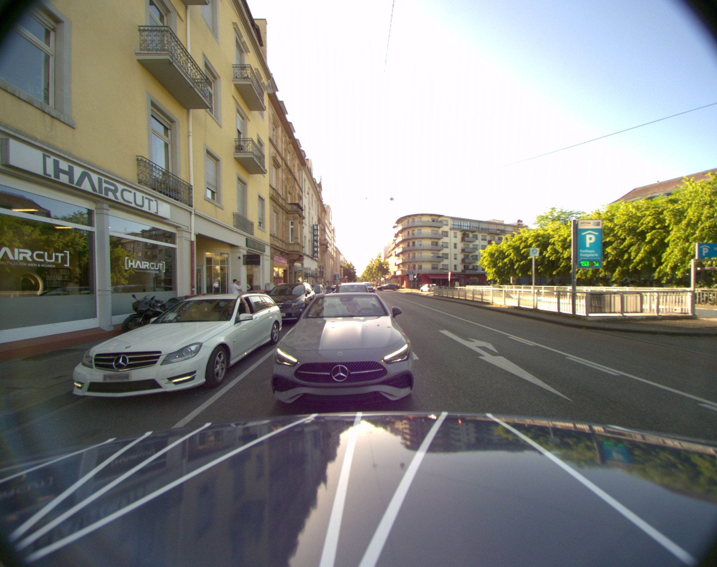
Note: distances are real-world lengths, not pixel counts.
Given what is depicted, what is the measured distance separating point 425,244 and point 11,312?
61488 mm

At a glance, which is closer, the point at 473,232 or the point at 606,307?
the point at 606,307

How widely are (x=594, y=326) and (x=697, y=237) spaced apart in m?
11.3

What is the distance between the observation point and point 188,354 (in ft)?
11.7

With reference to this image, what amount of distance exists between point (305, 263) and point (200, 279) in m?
18.8

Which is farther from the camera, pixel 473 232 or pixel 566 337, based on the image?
pixel 473 232

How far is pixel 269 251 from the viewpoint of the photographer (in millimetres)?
18946

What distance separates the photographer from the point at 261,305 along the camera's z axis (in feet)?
20.8

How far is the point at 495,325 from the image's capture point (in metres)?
9.74

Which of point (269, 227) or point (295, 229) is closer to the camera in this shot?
point (269, 227)

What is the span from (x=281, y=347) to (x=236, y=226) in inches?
484

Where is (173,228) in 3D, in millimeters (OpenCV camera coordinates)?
(-6821, -2106, 9193)

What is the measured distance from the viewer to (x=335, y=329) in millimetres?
3956

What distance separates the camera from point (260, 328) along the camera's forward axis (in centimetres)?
576

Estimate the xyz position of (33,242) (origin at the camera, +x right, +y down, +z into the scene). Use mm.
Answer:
(-11999, -1621, 9266)

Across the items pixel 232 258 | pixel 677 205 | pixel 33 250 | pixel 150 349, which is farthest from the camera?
pixel 677 205

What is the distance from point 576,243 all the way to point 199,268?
17522 millimetres

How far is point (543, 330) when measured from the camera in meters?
8.87

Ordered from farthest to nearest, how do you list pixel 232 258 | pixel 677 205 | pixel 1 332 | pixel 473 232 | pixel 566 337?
pixel 473 232
pixel 677 205
pixel 232 258
pixel 566 337
pixel 1 332

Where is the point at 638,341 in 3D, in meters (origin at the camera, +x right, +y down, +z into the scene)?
(7.95, 1.57, 7.17)

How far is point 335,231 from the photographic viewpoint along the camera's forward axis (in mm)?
76718

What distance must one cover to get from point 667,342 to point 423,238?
55977 millimetres

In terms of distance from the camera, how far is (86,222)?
656 cm
